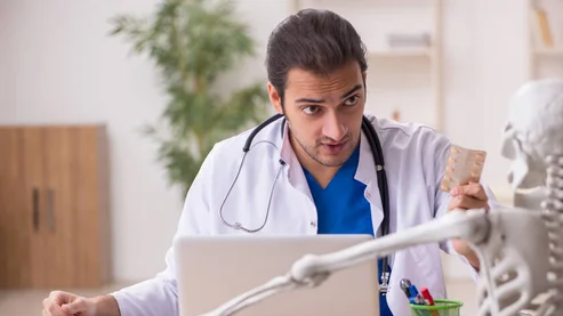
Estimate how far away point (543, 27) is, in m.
6.713
